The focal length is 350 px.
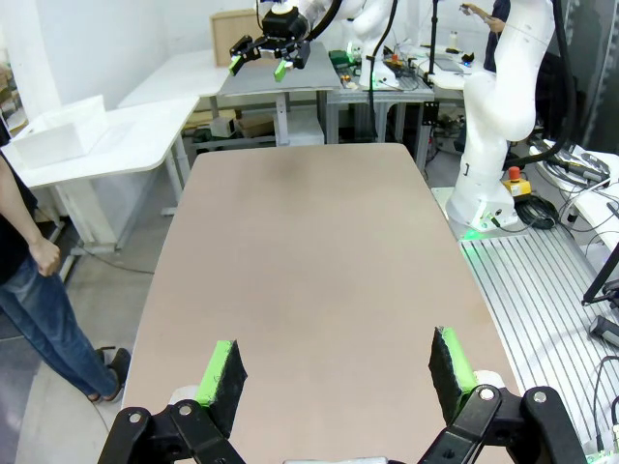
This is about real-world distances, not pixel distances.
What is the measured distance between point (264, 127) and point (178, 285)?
78.64 inches

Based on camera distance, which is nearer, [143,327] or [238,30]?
[143,327]

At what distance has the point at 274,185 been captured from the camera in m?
0.84

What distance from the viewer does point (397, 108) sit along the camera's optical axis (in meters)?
2.15

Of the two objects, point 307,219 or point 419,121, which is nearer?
point 307,219

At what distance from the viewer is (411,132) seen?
2.40m

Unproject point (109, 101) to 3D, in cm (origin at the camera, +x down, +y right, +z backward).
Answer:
(-88.0, -128.5, -186.9)

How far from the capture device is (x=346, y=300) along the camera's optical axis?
580 mm

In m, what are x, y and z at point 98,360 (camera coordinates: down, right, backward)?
(0.496, -0.867, -1.189)

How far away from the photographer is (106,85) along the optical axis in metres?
1.81

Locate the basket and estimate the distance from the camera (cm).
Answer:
(55,139), 100.5 cm

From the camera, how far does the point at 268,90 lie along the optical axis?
1676mm

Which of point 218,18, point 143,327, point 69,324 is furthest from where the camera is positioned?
point 218,18

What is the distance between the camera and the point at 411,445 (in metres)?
0.39

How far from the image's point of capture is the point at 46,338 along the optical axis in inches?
39.83

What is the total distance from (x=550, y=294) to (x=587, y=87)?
2.84m

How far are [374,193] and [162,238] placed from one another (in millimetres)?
1698

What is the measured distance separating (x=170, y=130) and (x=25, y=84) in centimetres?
106.9
